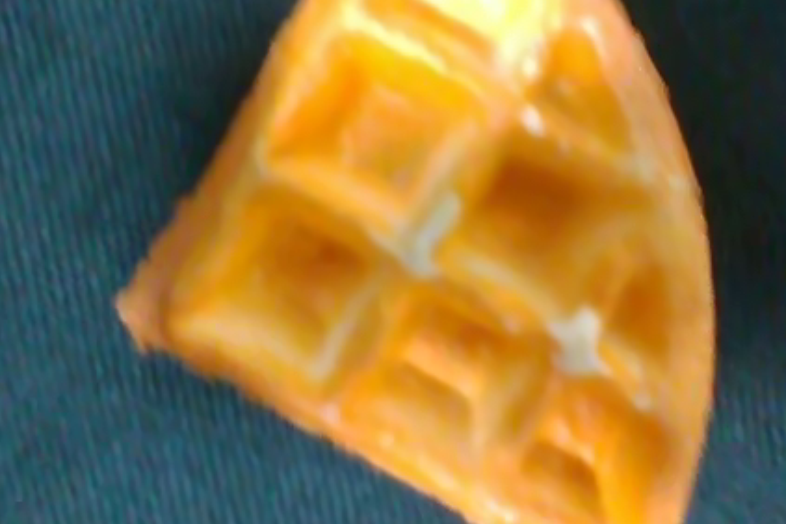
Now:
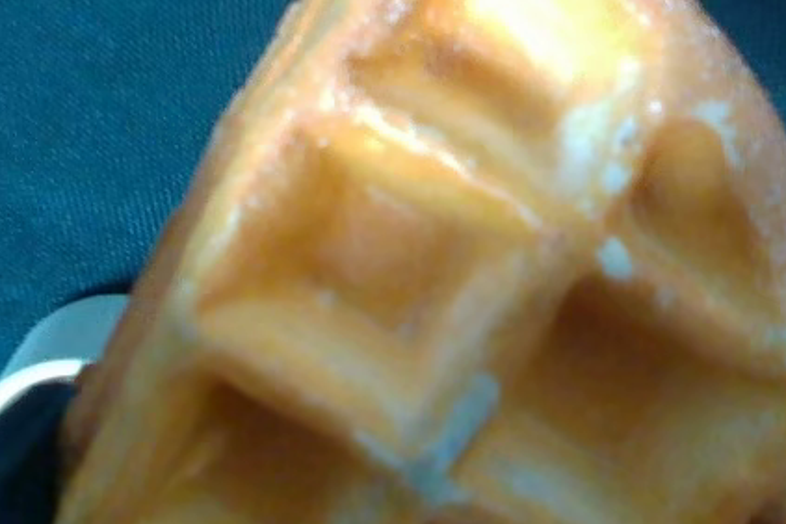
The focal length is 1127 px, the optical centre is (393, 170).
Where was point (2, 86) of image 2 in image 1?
out of view
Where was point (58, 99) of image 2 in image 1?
out of view
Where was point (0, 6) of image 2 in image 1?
out of view
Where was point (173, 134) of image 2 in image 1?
out of view
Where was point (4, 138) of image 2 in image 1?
out of view
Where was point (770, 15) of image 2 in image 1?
out of view
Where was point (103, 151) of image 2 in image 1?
out of view
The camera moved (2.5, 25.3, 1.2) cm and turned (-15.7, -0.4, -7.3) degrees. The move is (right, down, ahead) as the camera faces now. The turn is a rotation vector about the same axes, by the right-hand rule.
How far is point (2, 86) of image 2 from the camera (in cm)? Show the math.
In image 1: out of view, so can't triangulate
Depth: about 27.3 cm
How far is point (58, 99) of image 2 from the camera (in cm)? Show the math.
In image 1: out of view, so can't triangulate
Depth: about 27.4 cm
